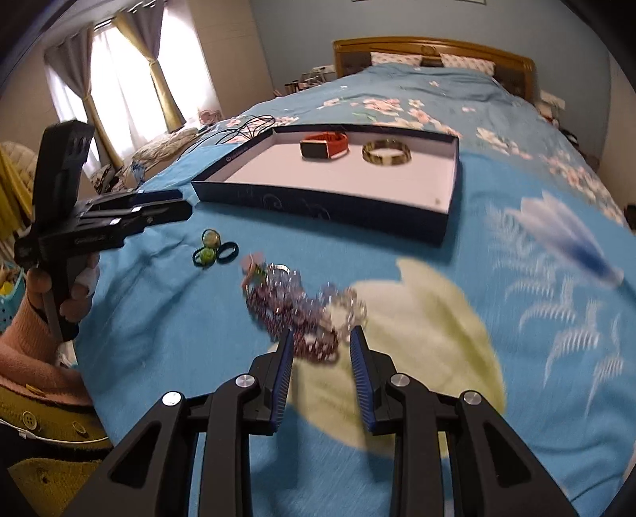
**Say the depth of point column 131, row 301. Tell me briefly.**
0.19 meters from the camera.

**Looking at this photo, would you say point column 170, row 174 is nearer to the camera than point column 373, row 71?**
yep

**In this picture, how far from the camera is point column 226, row 83? Tell me briefly.**
Around 1.95 meters.

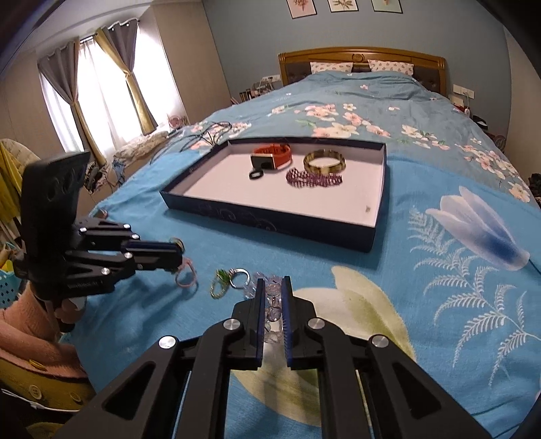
**Say the depth of point column 378, row 166. Tell me briefly.**
0.26 meters from the camera.

**Looking at this photo, would you say point column 417, row 337 is nearer to the camera than point column 269, row 226?**
yep

**In this picture, how far from the camera is point column 172, row 291? Tell me briefly.**
Around 0.19 meters.

